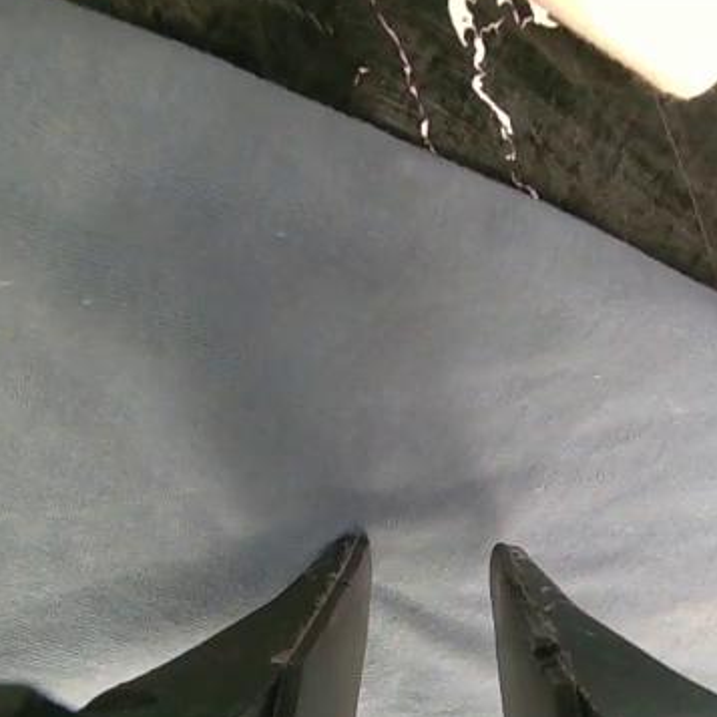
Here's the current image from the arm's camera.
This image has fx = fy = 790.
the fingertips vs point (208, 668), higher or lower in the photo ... Higher.
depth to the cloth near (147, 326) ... 12.2cm.
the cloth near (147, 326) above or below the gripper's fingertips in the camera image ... Above.
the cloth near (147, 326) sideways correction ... Left by 4.3cm.
